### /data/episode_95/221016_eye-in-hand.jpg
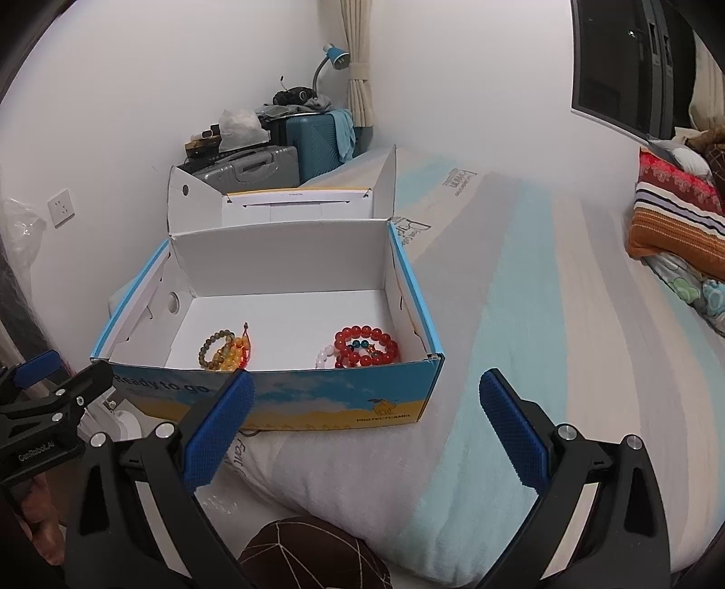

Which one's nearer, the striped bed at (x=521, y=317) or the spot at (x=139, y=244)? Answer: Pretty sure it's the striped bed at (x=521, y=317).
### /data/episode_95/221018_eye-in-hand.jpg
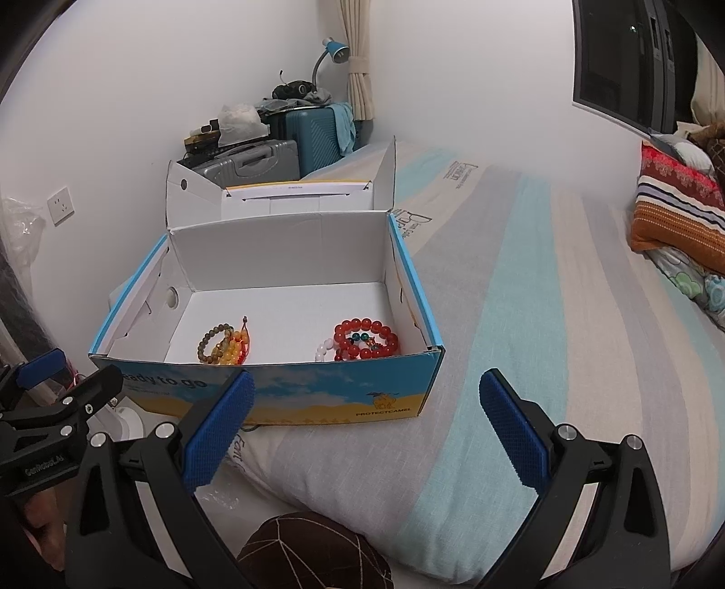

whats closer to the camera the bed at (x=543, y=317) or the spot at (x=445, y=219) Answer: Closer: the bed at (x=543, y=317)
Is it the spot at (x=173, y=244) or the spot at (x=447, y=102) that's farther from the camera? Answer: It's the spot at (x=447, y=102).
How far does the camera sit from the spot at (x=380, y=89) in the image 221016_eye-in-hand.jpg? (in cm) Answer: The depth is 111.8 cm.
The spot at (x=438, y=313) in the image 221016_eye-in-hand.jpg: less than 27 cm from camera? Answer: No.
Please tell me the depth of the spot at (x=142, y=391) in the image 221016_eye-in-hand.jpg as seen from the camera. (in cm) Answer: Somewhere near 20.2 cm.
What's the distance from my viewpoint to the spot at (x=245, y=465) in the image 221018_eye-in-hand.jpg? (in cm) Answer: It's about 25.7 cm away.
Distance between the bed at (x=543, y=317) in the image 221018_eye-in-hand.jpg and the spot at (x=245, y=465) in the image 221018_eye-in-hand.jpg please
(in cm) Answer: Just about 46.8 cm.
